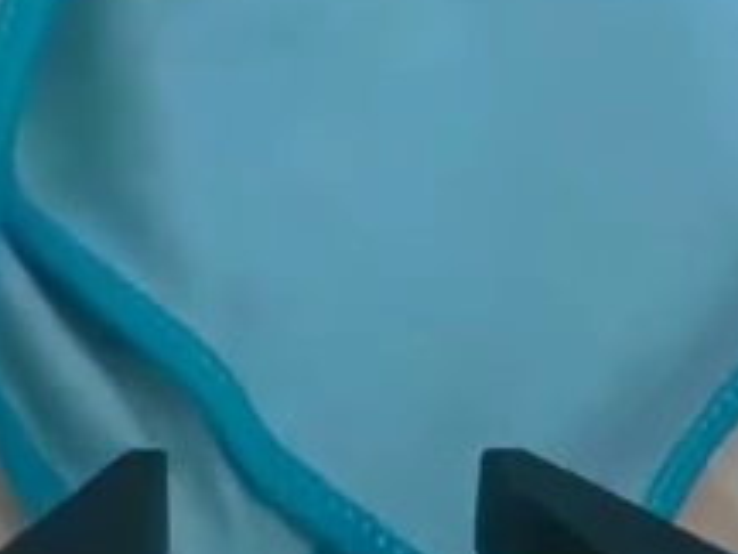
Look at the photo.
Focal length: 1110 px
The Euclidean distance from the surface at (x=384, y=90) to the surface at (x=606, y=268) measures 3.8 cm.
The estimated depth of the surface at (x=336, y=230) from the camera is 14.2 cm.
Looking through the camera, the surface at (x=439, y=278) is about 14.5 cm away.
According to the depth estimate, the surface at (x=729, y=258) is 15.9 cm from the camera.
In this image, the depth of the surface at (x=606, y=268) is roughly 15.3 cm.
